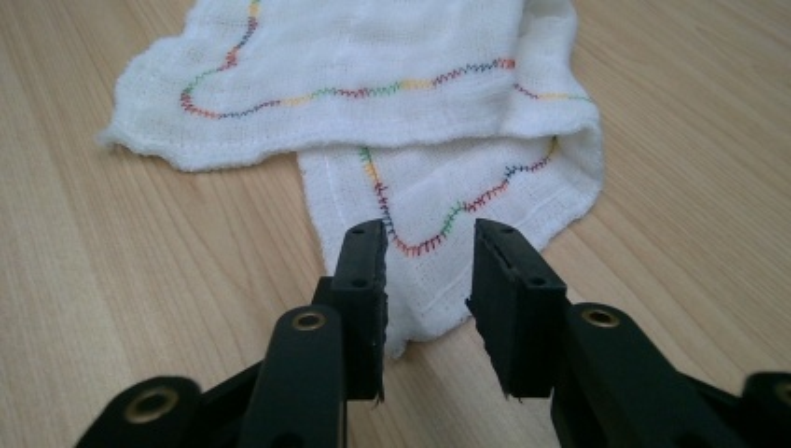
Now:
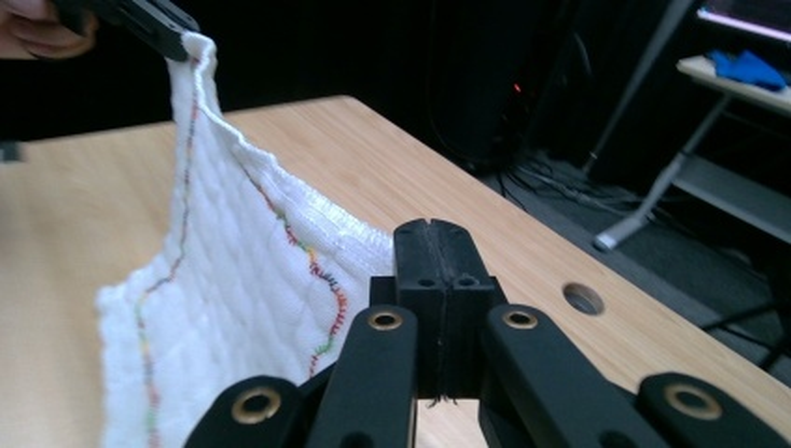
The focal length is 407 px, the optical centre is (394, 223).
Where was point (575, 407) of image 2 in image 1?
on the gripper
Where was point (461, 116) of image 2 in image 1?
out of view
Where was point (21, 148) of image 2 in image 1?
out of view
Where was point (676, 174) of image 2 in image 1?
out of view
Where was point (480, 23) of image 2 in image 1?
out of view
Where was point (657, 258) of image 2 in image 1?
out of view
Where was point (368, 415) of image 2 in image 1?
on the gripper
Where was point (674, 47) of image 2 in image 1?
out of view
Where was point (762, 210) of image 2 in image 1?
out of view
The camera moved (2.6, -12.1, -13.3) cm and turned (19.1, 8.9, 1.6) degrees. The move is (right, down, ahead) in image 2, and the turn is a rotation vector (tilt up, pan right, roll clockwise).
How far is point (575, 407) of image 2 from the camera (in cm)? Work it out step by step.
Match in image 1: it moves with the camera, so can't triangulate
Depth ≈ 5.0 cm
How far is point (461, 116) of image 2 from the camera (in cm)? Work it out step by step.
Match in image 1: out of view, so can't triangulate
Depth ≈ 164.7 cm
